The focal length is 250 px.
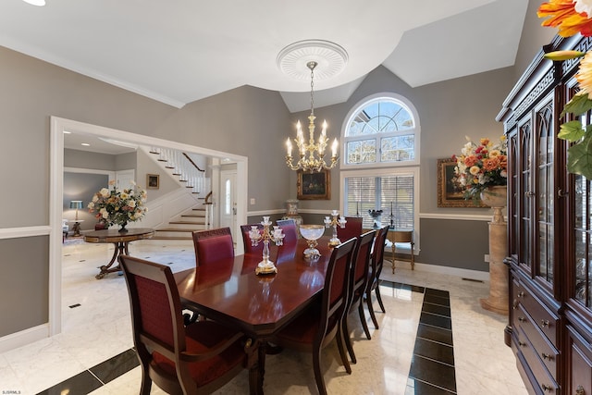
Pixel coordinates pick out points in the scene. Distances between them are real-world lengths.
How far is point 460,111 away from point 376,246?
3150 mm

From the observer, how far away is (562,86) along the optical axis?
3.98ft

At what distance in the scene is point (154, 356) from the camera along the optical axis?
1.33 m

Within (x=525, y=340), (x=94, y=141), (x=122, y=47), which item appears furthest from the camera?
(x=94, y=141)

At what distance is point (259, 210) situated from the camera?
5027 mm

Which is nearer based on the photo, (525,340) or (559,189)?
(559,189)

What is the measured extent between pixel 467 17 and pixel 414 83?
1.17m

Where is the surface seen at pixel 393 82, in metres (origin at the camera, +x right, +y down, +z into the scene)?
(1.82, -2.14, 4.64)

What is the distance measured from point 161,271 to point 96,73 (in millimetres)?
2550

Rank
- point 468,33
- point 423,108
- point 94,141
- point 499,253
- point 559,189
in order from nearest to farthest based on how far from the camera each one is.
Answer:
1. point 559,189
2. point 499,253
3. point 468,33
4. point 423,108
5. point 94,141

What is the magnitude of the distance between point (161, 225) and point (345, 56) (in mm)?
6721

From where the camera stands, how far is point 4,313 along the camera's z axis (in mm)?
2061

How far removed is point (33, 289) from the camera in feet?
7.23

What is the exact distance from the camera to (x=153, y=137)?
3107 millimetres

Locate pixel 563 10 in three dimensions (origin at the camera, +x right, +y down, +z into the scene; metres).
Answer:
(0.73, -0.51, 0.68)

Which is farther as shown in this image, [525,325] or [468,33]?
[468,33]

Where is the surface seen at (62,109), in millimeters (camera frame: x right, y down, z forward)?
(-2197, -827, 2340)

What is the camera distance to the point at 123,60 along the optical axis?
217 cm

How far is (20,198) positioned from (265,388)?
2.53 meters

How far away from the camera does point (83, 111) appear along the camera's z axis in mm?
2484

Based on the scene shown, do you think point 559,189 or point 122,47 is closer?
point 559,189

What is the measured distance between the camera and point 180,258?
16.3ft

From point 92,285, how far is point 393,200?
5.05 meters
